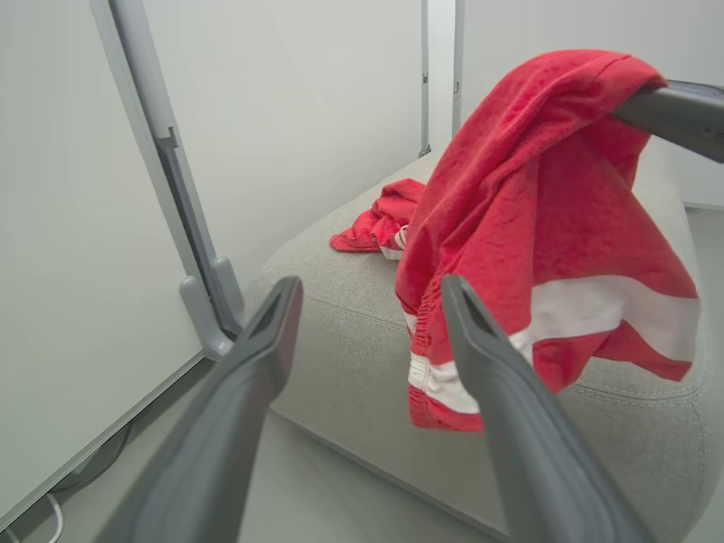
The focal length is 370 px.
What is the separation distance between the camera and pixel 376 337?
40.4 cm

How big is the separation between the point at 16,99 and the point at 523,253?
24.34 inches

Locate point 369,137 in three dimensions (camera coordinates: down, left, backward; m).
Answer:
(-0.428, -0.025, -1.167)

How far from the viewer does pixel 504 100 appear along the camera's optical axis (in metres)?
0.181

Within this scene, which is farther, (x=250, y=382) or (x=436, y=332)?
(x=436, y=332)

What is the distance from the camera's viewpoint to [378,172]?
1265 millimetres

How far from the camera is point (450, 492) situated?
1.386 ft

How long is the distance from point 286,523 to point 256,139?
0.710 meters

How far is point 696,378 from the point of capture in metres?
0.290

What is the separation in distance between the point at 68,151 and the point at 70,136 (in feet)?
0.069

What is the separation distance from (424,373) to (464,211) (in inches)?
3.68

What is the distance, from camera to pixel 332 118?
99.4 centimetres

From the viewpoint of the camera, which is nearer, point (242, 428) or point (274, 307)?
point (242, 428)

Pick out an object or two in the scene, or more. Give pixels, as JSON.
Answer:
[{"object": "garment", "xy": [541, 225]}]

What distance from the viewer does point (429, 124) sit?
1479mm

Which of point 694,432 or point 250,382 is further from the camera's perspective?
point 694,432

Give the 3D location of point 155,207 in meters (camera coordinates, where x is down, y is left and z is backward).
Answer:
(-0.111, 0.353, -0.646)

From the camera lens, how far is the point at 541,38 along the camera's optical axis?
3.586 feet
